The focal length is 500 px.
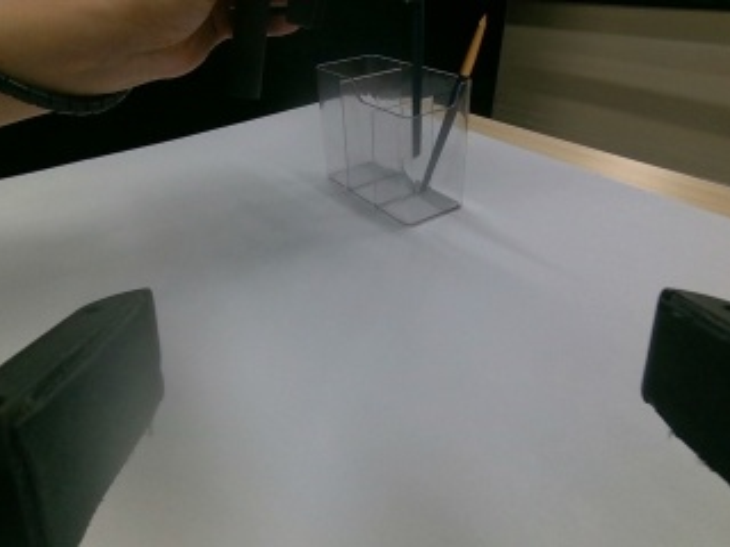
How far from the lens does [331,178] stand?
0.455 meters

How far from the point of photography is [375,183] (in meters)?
0.395

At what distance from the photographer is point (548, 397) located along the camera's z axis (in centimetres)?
23.8

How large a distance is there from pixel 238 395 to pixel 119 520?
7.4 centimetres

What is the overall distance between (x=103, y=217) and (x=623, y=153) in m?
1.463

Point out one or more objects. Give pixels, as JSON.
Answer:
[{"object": "clear plastic holder box", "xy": [393, 137]}]

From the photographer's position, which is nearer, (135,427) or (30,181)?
(135,427)

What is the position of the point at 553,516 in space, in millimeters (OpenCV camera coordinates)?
(72, 93, 191)

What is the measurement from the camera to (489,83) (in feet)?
4.427

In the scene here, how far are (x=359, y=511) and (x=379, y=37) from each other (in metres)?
1.032

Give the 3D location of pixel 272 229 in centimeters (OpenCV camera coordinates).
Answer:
(-7.3, -3.5, 39.2)

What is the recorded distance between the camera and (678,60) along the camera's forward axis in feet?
4.145

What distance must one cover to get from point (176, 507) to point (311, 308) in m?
0.135

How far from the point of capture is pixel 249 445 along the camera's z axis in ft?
0.742

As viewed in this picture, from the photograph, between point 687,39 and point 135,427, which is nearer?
point 135,427

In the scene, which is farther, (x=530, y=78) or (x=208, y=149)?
(x=530, y=78)

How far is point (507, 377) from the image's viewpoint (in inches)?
9.87

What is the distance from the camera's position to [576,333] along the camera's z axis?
0.274 metres
